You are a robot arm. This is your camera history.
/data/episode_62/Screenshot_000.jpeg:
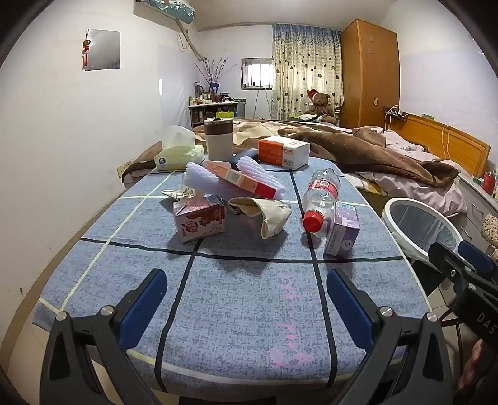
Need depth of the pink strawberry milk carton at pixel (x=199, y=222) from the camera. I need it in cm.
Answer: 26.5
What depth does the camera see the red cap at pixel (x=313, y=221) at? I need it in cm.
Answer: 25.9
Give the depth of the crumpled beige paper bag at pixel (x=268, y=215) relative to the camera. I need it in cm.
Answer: 22.4
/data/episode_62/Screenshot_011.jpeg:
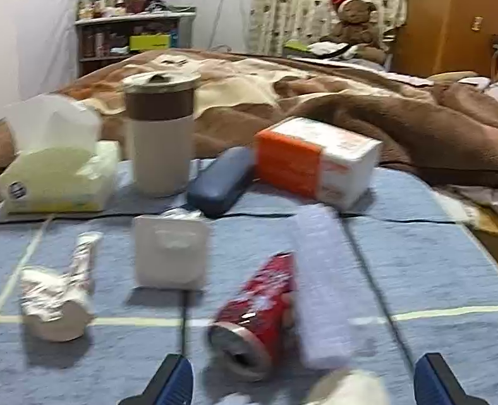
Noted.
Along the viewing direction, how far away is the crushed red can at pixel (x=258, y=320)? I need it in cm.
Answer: 22.3
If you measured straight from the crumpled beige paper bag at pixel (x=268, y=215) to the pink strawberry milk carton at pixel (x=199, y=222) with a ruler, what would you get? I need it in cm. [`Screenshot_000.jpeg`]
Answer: 10.0
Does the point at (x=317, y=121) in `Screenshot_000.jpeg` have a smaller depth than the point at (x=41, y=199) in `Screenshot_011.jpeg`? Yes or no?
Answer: No.
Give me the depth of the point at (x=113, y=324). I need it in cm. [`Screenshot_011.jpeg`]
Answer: 27.0
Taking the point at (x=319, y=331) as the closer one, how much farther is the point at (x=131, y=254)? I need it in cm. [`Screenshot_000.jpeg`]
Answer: 9.1
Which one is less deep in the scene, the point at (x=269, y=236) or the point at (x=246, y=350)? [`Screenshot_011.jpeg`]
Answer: point at (x=246, y=350)
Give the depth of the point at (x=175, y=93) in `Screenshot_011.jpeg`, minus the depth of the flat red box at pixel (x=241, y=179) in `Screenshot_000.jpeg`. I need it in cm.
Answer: 17.9
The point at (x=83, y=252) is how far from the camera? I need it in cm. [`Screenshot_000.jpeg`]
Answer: 23.8
